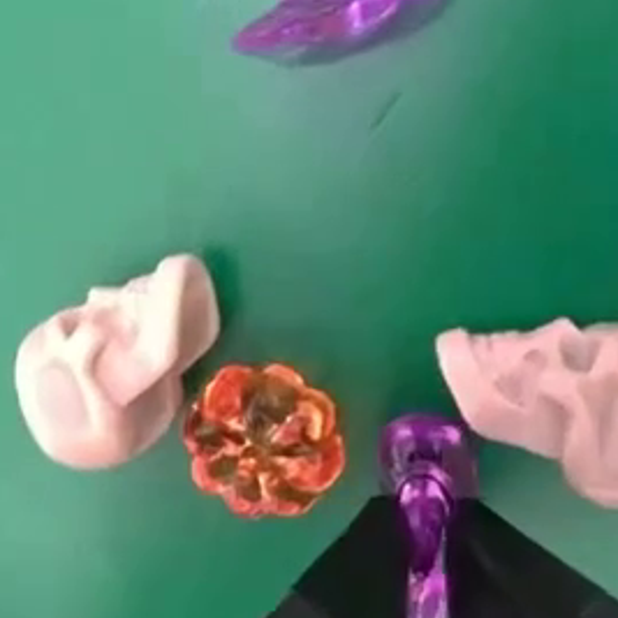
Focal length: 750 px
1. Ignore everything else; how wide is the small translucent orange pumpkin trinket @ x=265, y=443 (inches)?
0.9 inches
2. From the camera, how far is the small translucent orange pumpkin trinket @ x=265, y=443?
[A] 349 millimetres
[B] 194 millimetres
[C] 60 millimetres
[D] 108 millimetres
[D] 108 millimetres
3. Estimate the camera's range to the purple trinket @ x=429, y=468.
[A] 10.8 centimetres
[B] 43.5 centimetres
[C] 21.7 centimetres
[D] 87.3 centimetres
[A] 10.8 centimetres
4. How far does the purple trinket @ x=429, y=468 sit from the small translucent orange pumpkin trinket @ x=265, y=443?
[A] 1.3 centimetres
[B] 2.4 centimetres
[B] 2.4 centimetres
